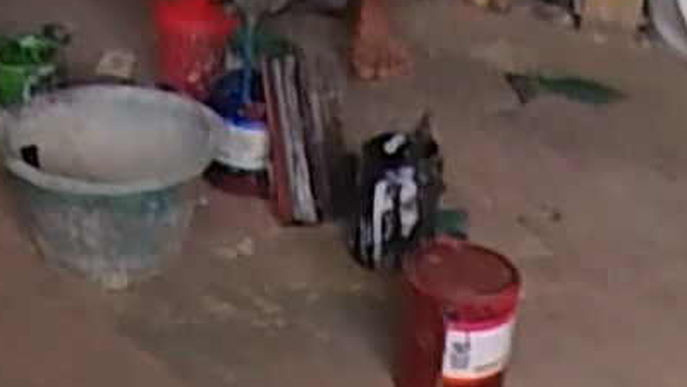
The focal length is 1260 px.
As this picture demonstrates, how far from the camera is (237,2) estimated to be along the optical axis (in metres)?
1.72

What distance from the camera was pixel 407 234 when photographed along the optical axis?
1.39m

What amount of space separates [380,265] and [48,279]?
359 mm

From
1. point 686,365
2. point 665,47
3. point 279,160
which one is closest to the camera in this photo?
point 686,365

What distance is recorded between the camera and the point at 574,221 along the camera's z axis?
154.3cm

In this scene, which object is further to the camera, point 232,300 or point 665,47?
point 665,47

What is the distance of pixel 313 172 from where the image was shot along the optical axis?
1508 mm

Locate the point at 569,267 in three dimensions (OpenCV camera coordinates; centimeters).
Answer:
(25.9, 8.5, 144.9)

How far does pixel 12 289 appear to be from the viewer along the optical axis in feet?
4.24

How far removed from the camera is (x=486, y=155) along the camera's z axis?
64.68 inches

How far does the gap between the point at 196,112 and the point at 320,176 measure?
0.658 ft

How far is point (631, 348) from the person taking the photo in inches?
50.95

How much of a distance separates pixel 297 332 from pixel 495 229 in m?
0.34

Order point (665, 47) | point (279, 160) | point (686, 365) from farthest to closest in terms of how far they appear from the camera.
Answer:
point (665, 47) > point (279, 160) > point (686, 365)

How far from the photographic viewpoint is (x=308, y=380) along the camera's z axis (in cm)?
125.4

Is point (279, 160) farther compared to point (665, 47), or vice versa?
point (665, 47)

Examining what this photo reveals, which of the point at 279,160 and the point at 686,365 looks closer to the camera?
the point at 686,365

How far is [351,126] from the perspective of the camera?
1.84 metres

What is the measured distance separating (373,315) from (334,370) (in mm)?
98

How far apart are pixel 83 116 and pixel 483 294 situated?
0.50m

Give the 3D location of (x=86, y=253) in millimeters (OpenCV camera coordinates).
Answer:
(-263, 62, 1294)

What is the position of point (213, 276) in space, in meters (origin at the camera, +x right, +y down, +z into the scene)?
(-0.141, 0.090, 1.375)

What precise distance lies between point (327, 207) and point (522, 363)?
1.134ft
